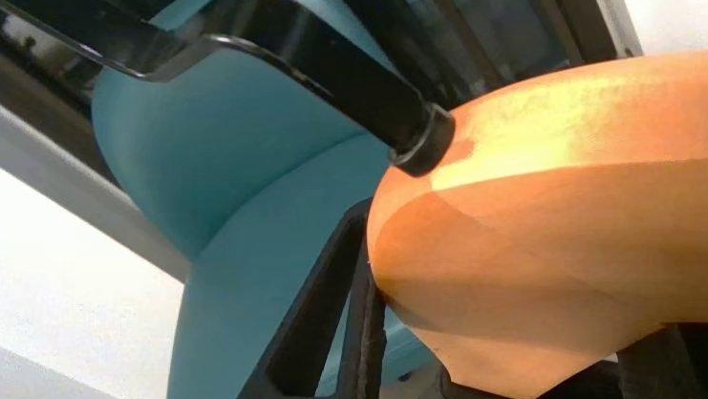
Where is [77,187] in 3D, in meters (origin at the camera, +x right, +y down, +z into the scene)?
(-0.474, -0.019, 1.162)

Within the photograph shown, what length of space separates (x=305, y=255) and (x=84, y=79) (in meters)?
0.547

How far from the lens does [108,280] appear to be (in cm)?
124.5

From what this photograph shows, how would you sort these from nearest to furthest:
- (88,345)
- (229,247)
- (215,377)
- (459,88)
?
1. (215,377)
2. (229,247)
3. (459,88)
4. (88,345)

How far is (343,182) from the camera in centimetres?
85.0

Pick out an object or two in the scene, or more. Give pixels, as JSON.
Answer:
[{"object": "teal plastic hanger", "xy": [232, 167]}, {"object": "wooden hanger", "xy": [690, 206]}]

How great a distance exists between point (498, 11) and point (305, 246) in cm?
55.2

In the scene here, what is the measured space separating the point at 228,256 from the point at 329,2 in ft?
1.212

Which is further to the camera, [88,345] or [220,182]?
[88,345]

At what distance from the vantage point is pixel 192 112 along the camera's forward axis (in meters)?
0.903

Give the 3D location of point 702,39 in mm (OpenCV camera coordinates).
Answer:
(570, -264, 962)

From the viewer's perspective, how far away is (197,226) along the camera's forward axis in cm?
99.1

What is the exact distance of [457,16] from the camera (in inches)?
41.12

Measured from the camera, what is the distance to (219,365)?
2.512ft

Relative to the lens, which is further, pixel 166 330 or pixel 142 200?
pixel 166 330

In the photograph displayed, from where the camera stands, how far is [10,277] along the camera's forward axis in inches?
48.06

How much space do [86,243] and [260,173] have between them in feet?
1.399

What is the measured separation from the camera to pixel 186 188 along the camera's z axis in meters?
0.962
